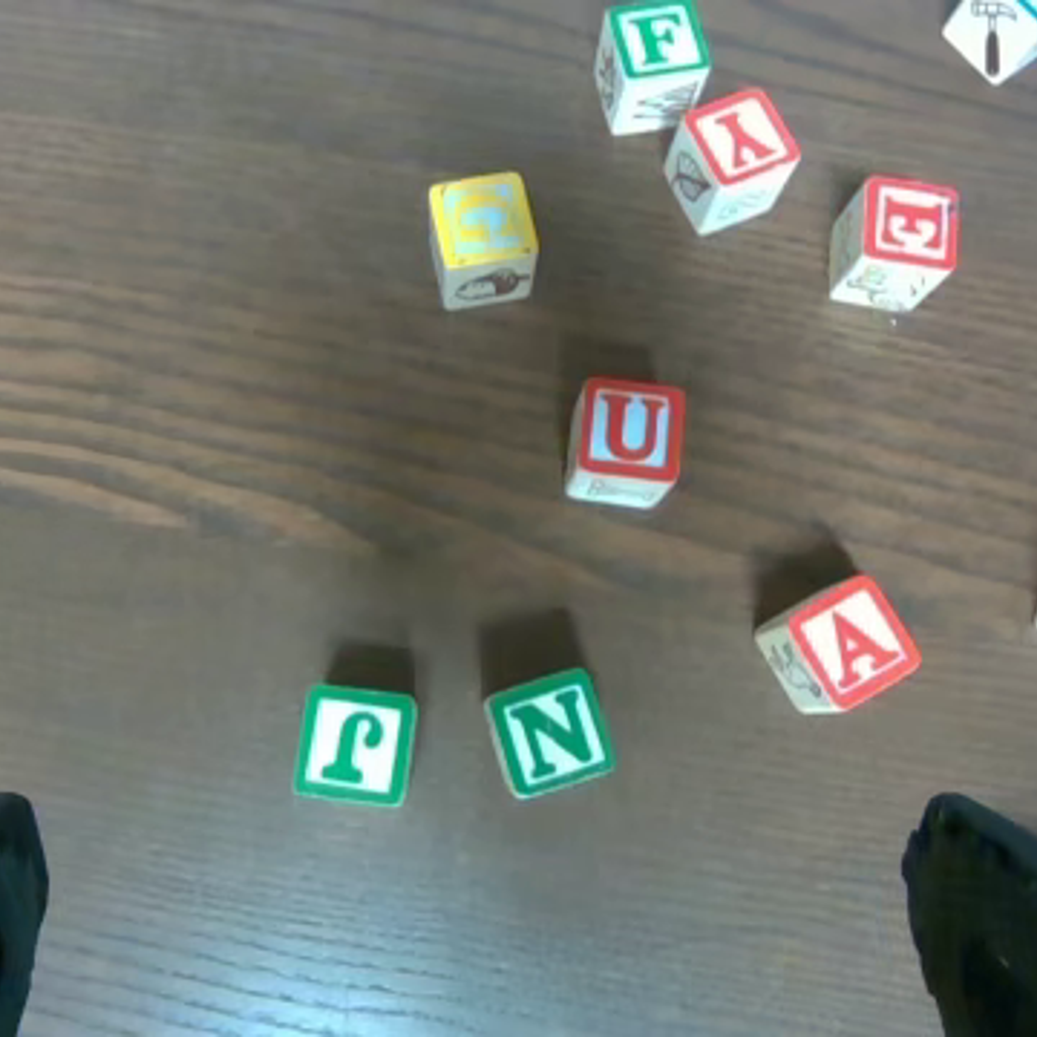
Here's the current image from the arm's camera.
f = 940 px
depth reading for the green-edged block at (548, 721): 257 millimeters
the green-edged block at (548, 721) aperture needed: 30 millimeters
